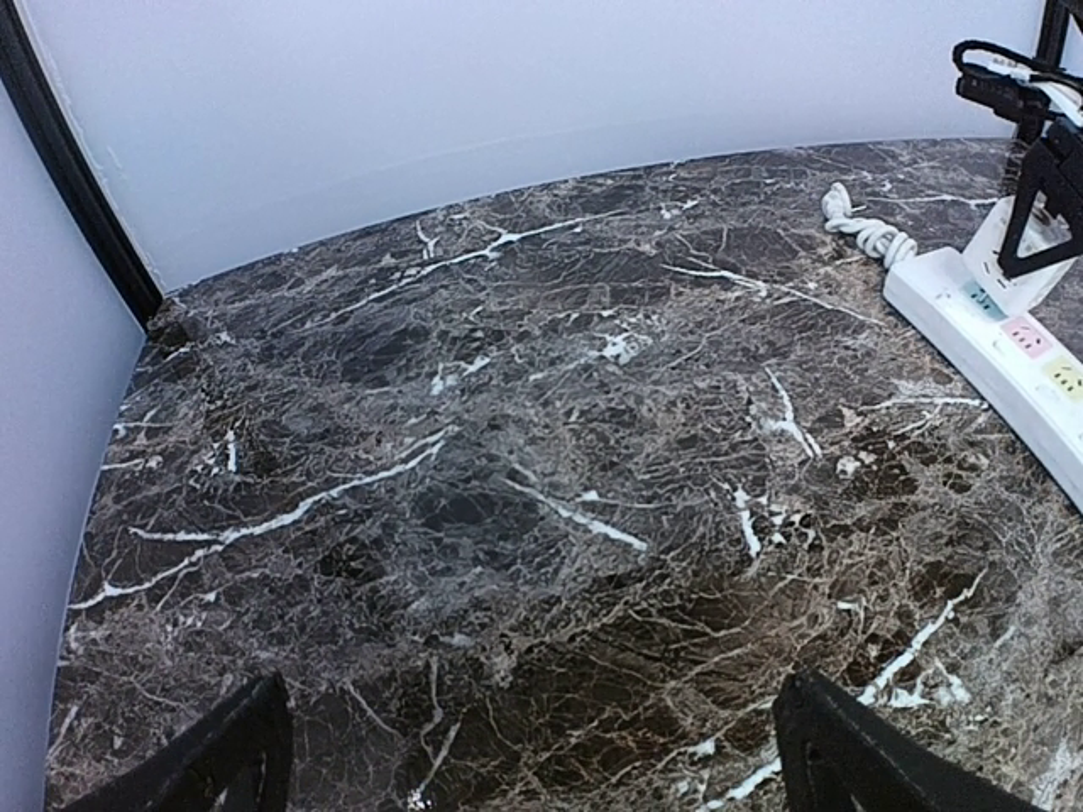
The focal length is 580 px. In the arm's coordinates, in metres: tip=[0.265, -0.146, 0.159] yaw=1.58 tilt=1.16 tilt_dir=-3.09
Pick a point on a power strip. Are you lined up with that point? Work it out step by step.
Power strip: pixel (1009, 356)
Going straight down, the gripper lands at: (577, 786)
Error right in the image ≈ 0.291 m
Error up in the image ≈ 0.188 m
Image right, in the arm's axes = (cos(yaw), sin(yaw)) = (cos(1.58), sin(1.58)) = (-0.009, 1.000)
Image up, in the arm's axes = (-sin(yaw), cos(yaw)) = (-1.000, -0.009)
Move = error right × image right + error up × image up = 0.291 × (-0.009, 1.000) + 0.188 × (-1.000, -0.009) = (-0.191, 0.289) m
Target = tip + move = (0.265, -0.146) + (-0.191, 0.289) = (0.074, 0.143) m
Length of the move = √((-0.191)² + 0.289²) = 0.346 m
Lined up (within 0.02 m)? 0.346 ≥ 0.02, so no
